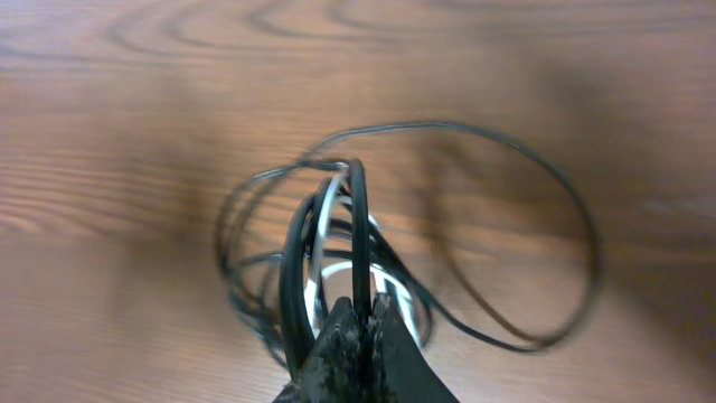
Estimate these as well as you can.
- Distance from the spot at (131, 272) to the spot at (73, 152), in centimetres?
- I'd say 17.1cm.
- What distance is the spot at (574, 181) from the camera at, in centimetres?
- It's about 27.6cm away.
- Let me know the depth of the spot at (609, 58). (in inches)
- It's about 11.7in away.
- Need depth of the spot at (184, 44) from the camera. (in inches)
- I'd say 16.2in.
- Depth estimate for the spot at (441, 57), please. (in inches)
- Its depth is about 13.1in.
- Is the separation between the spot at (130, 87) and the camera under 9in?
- no
